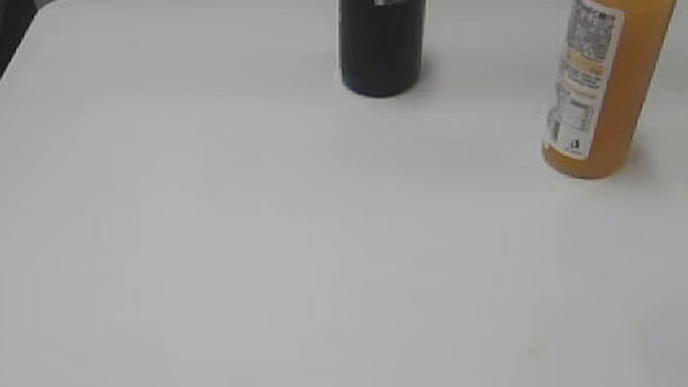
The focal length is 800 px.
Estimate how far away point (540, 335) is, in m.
0.427
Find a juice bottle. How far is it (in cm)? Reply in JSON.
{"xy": [625, 2], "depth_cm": 41.5}
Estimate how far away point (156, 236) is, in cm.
49.5
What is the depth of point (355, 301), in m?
0.451
